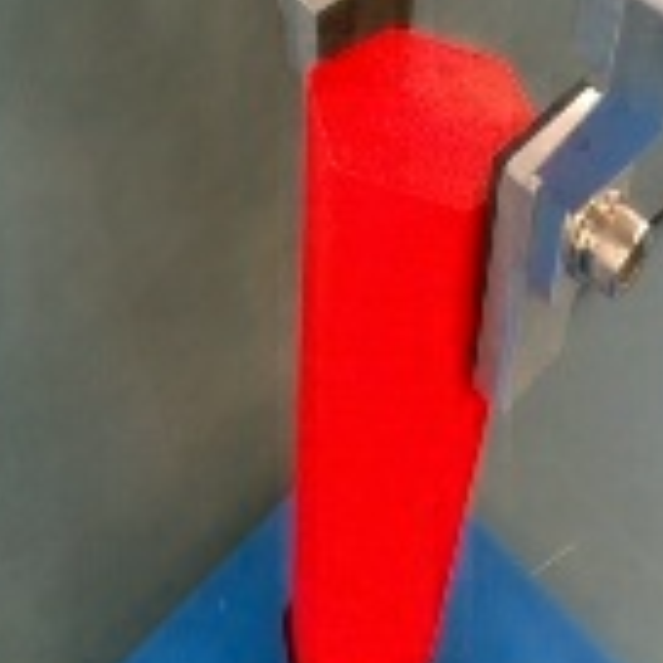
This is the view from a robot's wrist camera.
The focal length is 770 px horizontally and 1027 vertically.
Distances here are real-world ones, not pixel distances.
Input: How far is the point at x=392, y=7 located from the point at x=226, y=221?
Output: 14.5 cm
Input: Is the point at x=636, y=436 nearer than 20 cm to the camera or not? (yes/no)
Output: no
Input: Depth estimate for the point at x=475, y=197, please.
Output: 11.8 cm
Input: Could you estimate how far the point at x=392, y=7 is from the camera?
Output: 14.2 cm
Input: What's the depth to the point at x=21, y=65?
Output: 25.0 cm
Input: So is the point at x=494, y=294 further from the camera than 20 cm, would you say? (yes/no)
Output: no
